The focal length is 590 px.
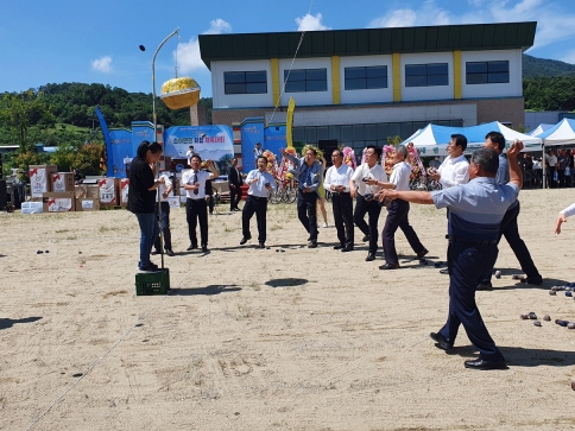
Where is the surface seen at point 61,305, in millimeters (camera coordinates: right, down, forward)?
(-2831, 1130, 7421)

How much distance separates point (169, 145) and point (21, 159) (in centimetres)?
1905

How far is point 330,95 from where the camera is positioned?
142 ft

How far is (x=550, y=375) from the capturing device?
443 centimetres

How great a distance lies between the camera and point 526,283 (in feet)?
25.0

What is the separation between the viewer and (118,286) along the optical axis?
8480 millimetres

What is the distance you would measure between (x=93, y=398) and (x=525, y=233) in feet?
34.5

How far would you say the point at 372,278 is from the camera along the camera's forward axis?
8376mm

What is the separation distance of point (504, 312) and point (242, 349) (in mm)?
2883

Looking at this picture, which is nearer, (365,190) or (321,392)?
(321,392)

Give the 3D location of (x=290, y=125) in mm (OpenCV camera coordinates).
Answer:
(142, -4141, 26862)

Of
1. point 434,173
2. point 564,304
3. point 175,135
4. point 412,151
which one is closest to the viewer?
point 564,304

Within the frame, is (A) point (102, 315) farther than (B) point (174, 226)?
No

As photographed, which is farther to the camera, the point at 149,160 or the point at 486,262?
the point at 149,160

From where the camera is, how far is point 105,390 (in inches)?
179

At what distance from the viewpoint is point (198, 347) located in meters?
5.51

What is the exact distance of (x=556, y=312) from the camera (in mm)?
6202

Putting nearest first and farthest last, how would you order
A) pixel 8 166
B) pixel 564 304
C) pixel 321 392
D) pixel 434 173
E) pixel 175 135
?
1. pixel 321 392
2. pixel 564 304
3. pixel 434 173
4. pixel 175 135
5. pixel 8 166

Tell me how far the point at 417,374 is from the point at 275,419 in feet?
4.28

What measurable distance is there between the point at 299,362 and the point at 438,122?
1561 inches

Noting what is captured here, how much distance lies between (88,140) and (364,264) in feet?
237

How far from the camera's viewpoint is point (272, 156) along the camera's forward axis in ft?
77.3

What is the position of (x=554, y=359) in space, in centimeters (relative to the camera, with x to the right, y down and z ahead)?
(221, 119, 480)
